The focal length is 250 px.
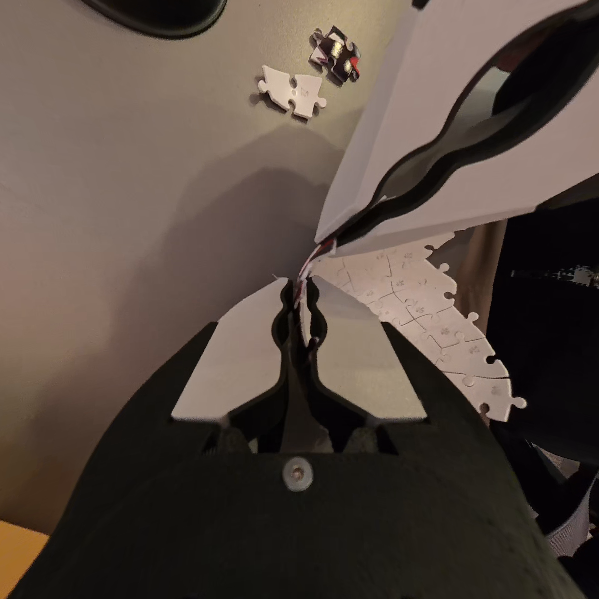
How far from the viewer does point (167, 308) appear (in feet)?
0.44

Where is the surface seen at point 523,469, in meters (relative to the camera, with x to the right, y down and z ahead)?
(0.336, 0.255, 0.376)

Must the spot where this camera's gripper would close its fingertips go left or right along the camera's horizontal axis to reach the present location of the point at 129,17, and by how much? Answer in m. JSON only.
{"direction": "left", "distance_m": 0.076}

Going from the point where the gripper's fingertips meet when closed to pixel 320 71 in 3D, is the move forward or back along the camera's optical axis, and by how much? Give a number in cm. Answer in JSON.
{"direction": "forward", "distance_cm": 2.2}

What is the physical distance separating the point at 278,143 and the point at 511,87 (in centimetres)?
11.4

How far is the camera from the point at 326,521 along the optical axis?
0.04 meters

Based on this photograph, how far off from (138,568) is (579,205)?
0.36 meters

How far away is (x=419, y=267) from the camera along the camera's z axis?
169 millimetres

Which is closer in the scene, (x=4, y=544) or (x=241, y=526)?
(x=241, y=526)

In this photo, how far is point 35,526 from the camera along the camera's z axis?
117 millimetres

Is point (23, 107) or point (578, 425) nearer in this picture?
point (23, 107)

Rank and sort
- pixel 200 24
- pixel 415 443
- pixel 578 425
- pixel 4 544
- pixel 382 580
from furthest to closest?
pixel 578 425 → pixel 200 24 → pixel 4 544 → pixel 415 443 → pixel 382 580

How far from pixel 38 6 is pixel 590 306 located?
1.286 ft

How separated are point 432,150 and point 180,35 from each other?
0.20 m

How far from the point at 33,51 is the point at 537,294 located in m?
0.38

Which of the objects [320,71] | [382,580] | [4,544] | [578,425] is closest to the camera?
[382,580]

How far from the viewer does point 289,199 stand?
163 mm

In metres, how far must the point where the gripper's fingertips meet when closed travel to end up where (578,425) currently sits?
0.30

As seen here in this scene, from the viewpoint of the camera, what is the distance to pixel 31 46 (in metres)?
0.10

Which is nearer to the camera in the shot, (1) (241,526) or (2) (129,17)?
(1) (241,526)

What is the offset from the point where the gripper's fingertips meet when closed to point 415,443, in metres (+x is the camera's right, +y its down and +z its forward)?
(0.026, 0.043, -0.085)

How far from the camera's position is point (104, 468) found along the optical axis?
0.175 ft

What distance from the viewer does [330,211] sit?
89mm

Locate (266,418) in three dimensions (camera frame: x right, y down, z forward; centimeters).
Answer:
(-0.9, 3.4, 7.1)

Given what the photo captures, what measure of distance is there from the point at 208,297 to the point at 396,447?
4.74 inches

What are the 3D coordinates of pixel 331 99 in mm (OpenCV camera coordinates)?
(21, -135, 170)

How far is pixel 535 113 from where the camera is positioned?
64 mm
